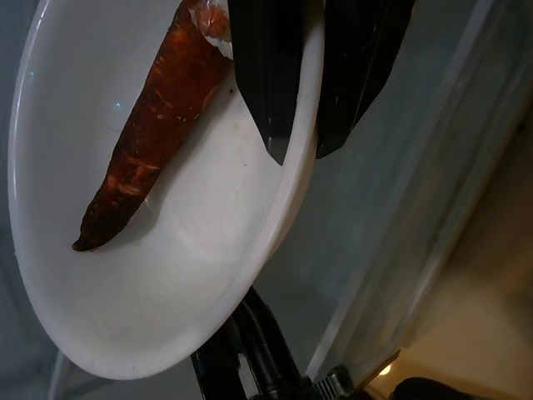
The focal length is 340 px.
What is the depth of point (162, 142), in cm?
12.5
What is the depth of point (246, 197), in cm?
12.1
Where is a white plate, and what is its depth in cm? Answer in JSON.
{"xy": [128, 307], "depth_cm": 12.7}
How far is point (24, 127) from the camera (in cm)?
15.9
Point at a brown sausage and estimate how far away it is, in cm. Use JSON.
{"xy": [189, 67], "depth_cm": 10.8}
